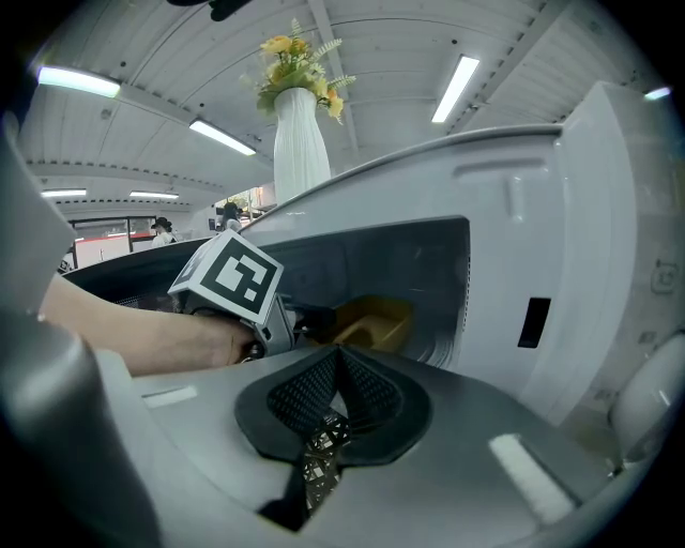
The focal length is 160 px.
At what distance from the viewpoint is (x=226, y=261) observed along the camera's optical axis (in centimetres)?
11.4

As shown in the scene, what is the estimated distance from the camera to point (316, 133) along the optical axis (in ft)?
0.68

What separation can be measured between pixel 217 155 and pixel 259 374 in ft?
12.88

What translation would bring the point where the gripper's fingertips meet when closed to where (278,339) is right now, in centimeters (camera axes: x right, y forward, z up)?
(-4.8, 2.3, -0.8)

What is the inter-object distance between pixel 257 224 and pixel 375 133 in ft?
11.53

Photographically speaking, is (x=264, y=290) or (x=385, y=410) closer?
(x=385, y=410)

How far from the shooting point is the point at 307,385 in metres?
0.07

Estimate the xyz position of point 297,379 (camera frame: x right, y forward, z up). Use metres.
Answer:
(-0.022, 0.069, -0.054)

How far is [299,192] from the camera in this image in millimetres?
208

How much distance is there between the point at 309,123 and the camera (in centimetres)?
20.0

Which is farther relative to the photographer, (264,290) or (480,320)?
(264,290)

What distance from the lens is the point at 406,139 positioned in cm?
269.4

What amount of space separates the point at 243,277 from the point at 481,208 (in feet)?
0.51

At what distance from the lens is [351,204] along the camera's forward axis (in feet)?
0.28

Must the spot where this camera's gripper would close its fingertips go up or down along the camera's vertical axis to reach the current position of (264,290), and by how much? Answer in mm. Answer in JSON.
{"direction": "up", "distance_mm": 35}

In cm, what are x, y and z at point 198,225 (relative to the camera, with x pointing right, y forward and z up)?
(-442.0, 393.1, 136.6)

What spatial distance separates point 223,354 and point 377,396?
125 mm

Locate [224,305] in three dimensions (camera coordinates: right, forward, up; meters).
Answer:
(-0.086, 0.102, -0.026)

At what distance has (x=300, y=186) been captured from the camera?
20.7 cm

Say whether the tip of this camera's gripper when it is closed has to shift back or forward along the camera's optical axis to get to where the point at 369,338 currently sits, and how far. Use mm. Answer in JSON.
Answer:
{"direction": "forward", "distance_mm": 129}

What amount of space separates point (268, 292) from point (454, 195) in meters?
0.14

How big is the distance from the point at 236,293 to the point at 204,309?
39mm

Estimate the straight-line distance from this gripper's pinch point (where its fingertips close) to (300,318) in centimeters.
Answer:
8.2

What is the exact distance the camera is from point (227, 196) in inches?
148.53

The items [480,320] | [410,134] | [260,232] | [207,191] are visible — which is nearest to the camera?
[480,320]

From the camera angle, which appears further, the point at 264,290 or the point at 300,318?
the point at 300,318

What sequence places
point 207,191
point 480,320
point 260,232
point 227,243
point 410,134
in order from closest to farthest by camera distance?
point 480,320 → point 227,243 → point 260,232 → point 410,134 → point 207,191
